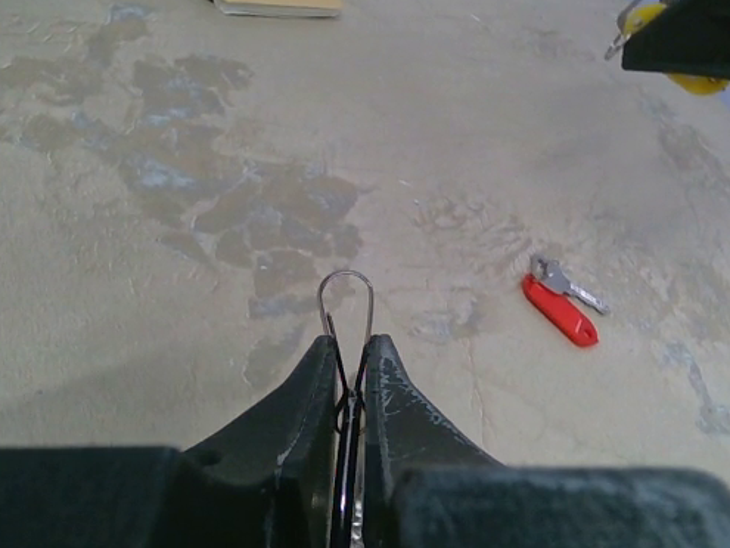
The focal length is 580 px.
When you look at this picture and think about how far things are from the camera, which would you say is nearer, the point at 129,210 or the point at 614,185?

the point at 129,210

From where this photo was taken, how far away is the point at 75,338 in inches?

~7.5 inches

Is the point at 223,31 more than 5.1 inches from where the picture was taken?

yes

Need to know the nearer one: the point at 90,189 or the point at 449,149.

the point at 90,189

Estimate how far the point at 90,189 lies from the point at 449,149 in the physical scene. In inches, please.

~7.5 inches

